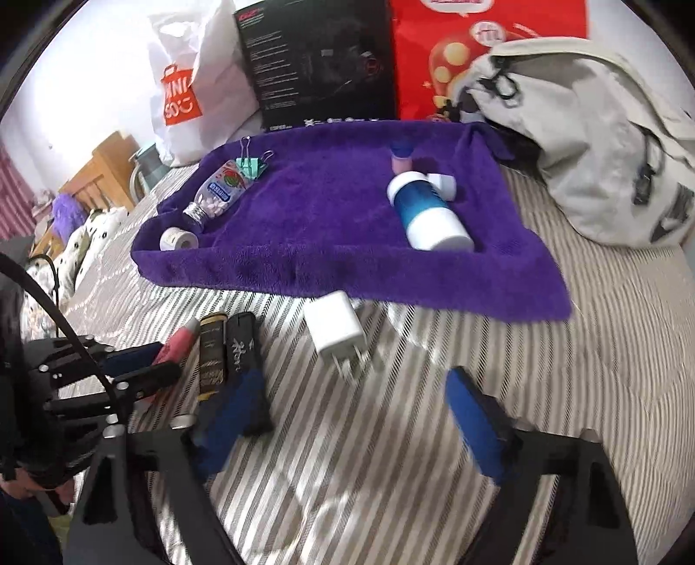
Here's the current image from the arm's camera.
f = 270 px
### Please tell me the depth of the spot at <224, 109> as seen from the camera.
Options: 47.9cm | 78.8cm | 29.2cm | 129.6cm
29.2cm

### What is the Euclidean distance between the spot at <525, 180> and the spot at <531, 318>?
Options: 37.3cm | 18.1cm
18.1cm

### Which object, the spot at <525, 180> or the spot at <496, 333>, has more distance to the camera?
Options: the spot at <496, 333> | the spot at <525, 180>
the spot at <525, 180>

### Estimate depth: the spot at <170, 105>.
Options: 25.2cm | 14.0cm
25.2cm

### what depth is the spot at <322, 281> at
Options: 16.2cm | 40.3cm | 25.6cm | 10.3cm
16.2cm

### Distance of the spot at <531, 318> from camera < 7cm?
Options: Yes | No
No

